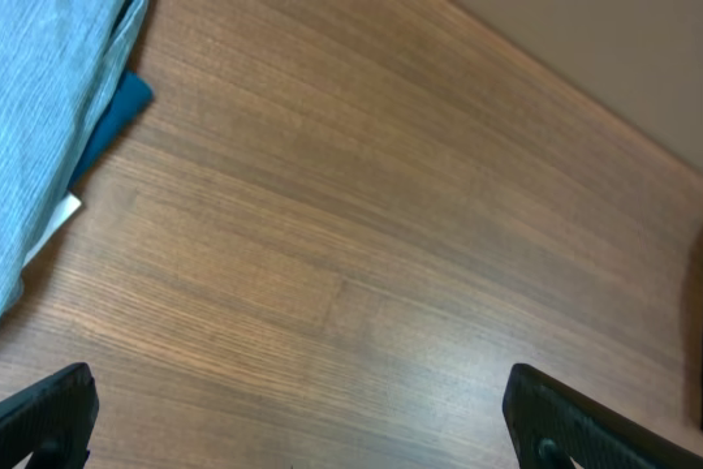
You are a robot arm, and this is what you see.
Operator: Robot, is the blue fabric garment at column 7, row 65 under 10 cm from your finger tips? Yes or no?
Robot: No
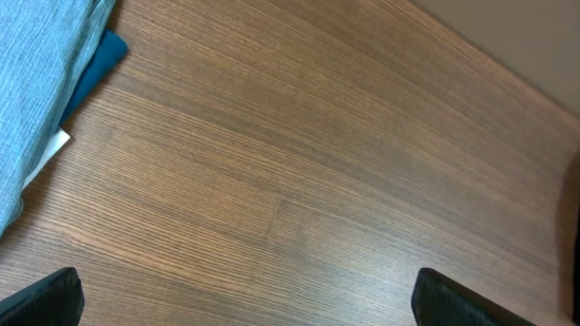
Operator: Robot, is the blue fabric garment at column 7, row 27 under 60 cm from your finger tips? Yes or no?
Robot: Yes
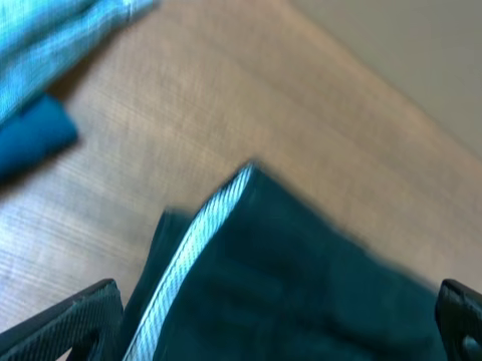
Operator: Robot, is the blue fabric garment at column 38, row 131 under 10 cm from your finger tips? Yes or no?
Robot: No
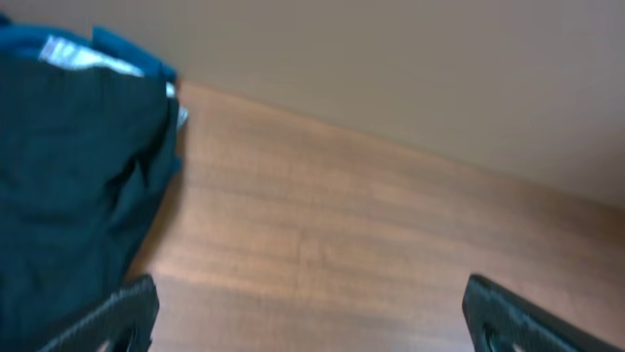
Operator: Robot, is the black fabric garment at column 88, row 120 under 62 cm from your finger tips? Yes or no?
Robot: Yes
